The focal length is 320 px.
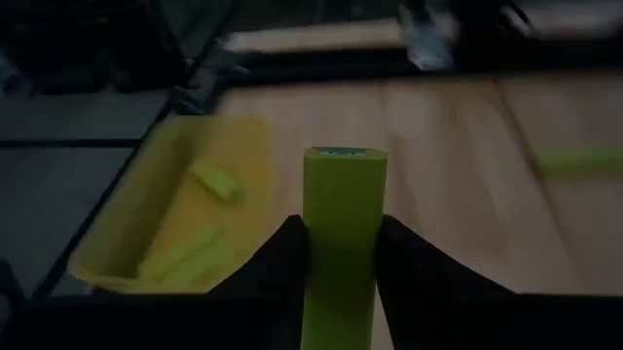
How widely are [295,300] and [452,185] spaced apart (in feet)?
0.93

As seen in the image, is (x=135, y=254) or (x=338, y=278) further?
(x=135, y=254)

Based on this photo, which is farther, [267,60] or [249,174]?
[267,60]

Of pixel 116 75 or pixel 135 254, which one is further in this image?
pixel 116 75

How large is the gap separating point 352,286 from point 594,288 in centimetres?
24.7

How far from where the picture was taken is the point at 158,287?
0.27m

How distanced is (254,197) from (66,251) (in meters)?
1.46

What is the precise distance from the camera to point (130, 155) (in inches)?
66.40

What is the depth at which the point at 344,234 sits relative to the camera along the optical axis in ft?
0.31

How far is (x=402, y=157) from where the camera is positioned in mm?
346

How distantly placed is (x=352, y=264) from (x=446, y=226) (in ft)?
0.72

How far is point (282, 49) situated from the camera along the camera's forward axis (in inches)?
20.45

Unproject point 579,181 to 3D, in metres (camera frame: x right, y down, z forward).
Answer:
(0.252, 0.003, 0.295)

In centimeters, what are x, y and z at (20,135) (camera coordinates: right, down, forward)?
(-184.8, -26.6, 197.0)

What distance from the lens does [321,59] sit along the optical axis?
0.48m

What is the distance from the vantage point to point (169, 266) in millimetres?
280

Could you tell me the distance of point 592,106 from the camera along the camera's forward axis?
13.92 inches

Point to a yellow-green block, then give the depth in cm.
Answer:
(343, 208), 9.4 cm

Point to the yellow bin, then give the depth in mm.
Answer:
(147,233), 308 mm
